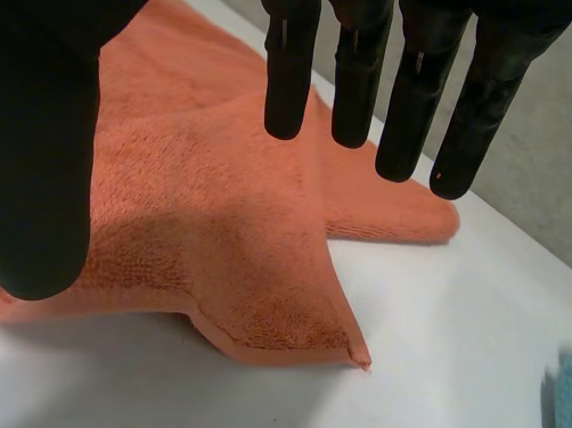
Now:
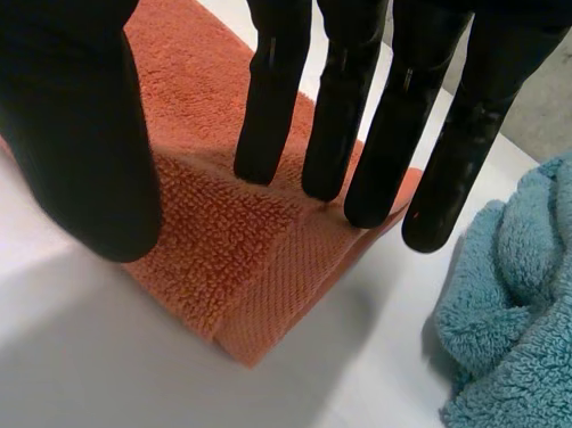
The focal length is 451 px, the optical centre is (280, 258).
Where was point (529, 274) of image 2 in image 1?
out of view
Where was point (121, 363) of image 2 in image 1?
out of view
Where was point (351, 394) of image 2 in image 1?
out of view
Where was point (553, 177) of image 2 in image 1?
out of view
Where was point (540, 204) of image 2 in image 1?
out of view
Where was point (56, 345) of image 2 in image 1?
out of view
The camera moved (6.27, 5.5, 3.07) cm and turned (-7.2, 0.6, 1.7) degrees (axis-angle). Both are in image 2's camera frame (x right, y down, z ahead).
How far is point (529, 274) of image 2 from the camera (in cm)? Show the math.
In image 1: out of view, so can't triangulate
Depth by eye ≈ 17.6 cm
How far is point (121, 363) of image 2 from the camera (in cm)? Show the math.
In image 1: out of view, so can't triangulate
Depth by eye ≈ 12.1 cm
